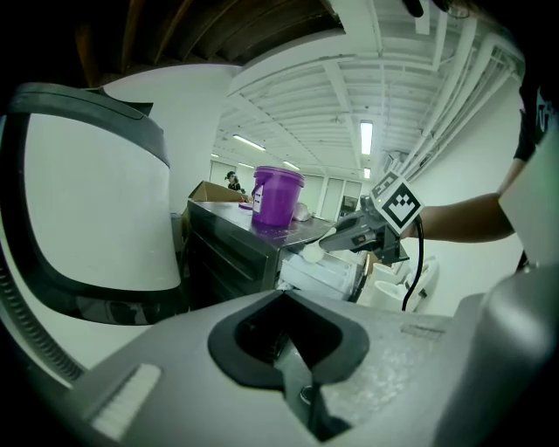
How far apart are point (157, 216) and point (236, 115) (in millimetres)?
3361

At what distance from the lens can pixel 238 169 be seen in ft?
15.383

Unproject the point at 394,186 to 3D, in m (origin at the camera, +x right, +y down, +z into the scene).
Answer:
(0.163, -0.056, 0.151)

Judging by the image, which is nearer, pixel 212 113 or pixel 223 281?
pixel 223 281

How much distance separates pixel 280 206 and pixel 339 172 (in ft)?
16.208

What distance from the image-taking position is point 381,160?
2823mm

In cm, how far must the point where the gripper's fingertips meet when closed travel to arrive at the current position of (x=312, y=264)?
18.6

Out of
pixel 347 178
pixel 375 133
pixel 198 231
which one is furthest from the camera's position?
pixel 347 178

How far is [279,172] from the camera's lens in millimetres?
344

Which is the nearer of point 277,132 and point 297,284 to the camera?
point 297,284

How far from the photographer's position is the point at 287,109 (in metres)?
2.006

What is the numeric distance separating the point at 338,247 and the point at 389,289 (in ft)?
6.564

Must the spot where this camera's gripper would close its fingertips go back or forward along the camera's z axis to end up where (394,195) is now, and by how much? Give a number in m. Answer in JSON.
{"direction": "forward", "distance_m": 0.043}

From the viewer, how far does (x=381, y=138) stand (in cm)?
185.9

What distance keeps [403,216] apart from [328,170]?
5.105m

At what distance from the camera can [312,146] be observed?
11.154ft

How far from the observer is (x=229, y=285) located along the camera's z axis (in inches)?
13.90

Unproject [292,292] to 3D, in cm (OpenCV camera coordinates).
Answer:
(0.9, 5.4, 9.9)

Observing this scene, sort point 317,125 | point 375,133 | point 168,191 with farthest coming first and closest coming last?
point 317,125
point 375,133
point 168,191

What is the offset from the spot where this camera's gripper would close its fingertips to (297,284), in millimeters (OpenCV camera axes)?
(29, 79, 171)

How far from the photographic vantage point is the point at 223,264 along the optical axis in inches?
14.12

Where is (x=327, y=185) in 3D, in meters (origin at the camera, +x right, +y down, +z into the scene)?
(1.801, -1.525, 4.759)

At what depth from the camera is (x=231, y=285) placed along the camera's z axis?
0.344m

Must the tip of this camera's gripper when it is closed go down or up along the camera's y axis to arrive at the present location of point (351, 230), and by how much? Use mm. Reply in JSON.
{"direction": "up", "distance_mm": 43}

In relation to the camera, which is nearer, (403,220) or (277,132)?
(403,220)

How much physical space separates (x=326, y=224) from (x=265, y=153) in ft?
15.239

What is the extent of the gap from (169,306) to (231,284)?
0.563 ft
